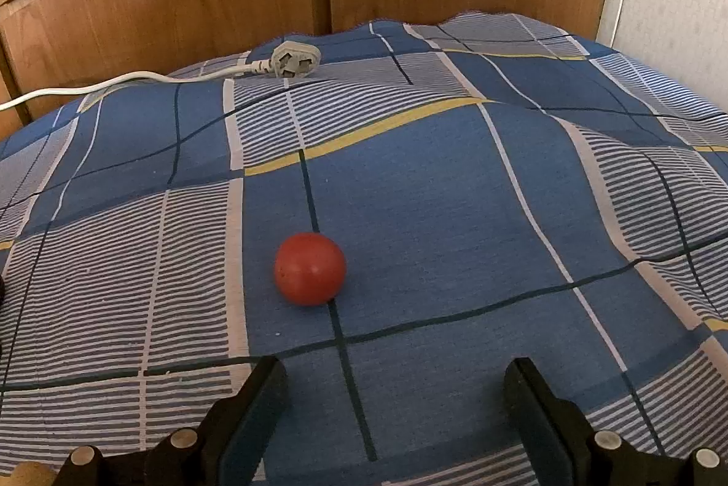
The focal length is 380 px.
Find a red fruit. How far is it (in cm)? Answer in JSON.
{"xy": [309, 267], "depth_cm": 12.6}
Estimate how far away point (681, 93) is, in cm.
28.6
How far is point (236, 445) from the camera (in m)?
0.073
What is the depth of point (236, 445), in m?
0.073
